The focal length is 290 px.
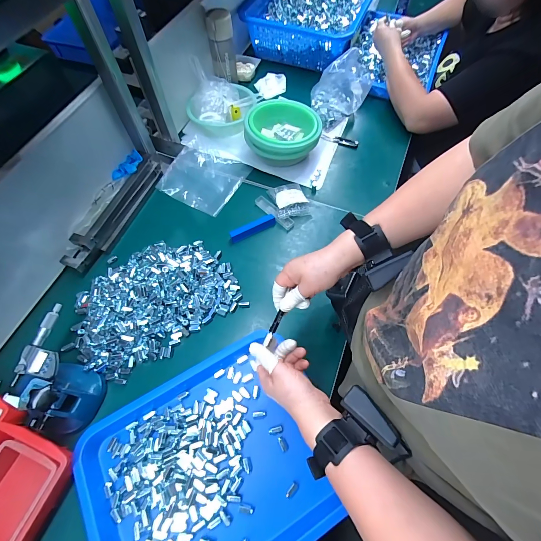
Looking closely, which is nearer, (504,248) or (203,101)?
(504,248)

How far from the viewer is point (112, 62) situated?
0.55 m

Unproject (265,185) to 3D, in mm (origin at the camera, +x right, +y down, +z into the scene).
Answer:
(-13, -215, 739)

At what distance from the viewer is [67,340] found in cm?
56.3

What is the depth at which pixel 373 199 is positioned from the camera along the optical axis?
72.0cm

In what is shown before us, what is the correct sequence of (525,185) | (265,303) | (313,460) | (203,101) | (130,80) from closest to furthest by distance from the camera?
(525,185)
(313,460)
(265,303)
(203,101)
(130,80)

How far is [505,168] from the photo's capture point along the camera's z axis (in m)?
0.22

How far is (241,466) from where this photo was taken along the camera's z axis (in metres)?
0.47

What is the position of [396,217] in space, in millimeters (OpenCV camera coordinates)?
(160, -67, 368)

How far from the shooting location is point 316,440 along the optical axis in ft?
1.07

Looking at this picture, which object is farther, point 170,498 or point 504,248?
point 170,498

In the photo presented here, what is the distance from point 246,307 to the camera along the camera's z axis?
59.5cm

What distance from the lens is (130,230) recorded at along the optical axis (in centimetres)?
67.9

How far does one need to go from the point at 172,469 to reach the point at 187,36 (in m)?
0.90

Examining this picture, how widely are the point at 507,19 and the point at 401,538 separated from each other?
1.07 meters

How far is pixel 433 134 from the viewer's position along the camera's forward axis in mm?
795

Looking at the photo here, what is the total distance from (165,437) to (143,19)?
3.795ft

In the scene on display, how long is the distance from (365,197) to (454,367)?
59.5cm

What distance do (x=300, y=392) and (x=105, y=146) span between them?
2.098 ft

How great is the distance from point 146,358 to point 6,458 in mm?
226

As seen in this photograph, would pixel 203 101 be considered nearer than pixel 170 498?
No

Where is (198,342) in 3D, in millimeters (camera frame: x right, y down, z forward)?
(-140, 141, 569)

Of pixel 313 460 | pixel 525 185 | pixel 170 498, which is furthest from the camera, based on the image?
pixel 170 498
